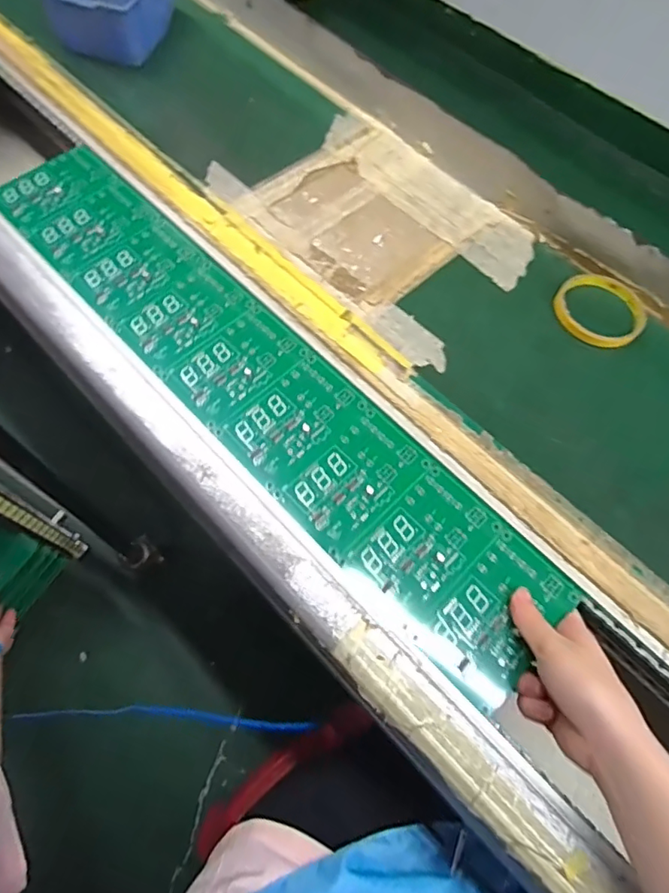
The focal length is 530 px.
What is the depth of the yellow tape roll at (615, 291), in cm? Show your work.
Opposite edges: (553, 311), (647, 311)
Actual span: about 9.4 cm
Span in the image = 647 - 553 = 94 px
Distance = focal length * actual span / span in the image = 530 * 9.4 / 94 = 53.0 cm
